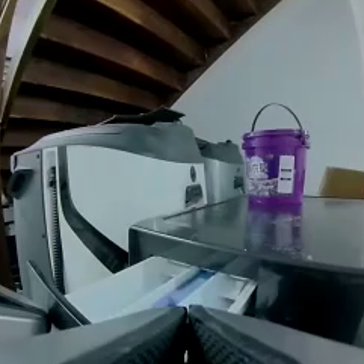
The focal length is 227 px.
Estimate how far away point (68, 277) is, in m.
0.603
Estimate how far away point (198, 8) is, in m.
1.163
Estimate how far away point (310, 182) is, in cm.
147.8
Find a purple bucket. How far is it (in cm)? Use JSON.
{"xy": [275, 159], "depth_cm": 48.9}
